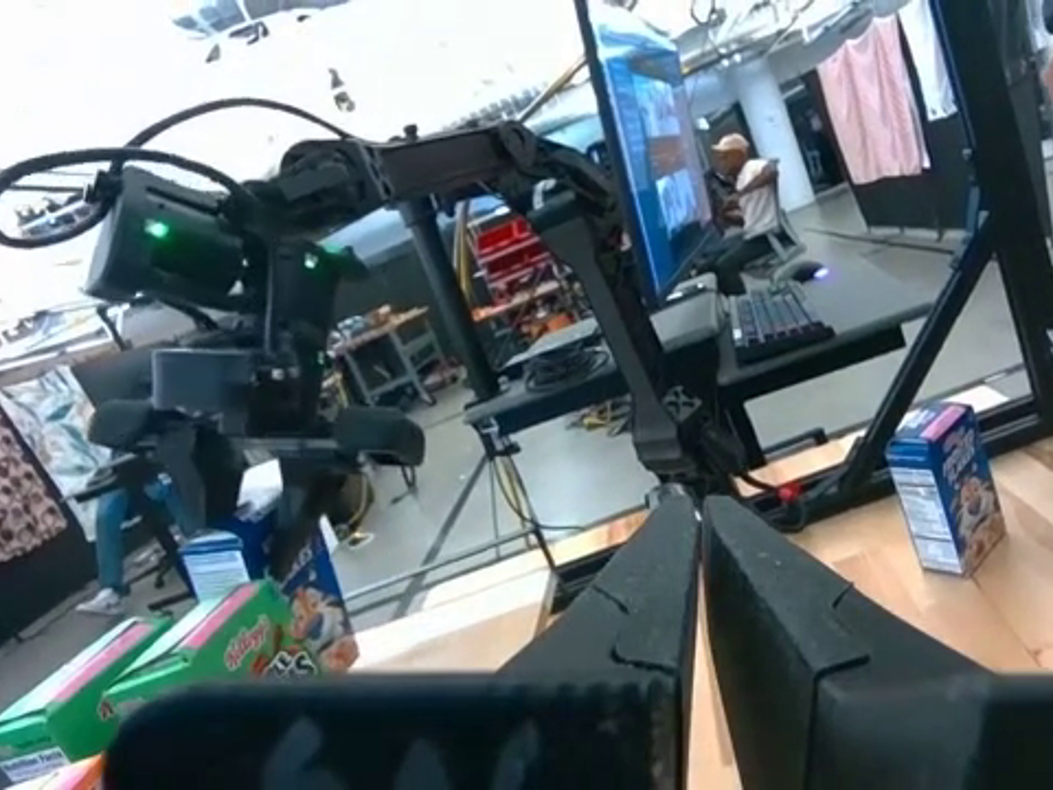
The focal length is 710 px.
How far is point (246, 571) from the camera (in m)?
0.41
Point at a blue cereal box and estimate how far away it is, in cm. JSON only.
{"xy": [937, 457], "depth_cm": 54.4}
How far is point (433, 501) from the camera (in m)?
4.38
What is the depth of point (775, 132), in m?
4.71
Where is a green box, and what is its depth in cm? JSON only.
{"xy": [53, 727], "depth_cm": 29.8}
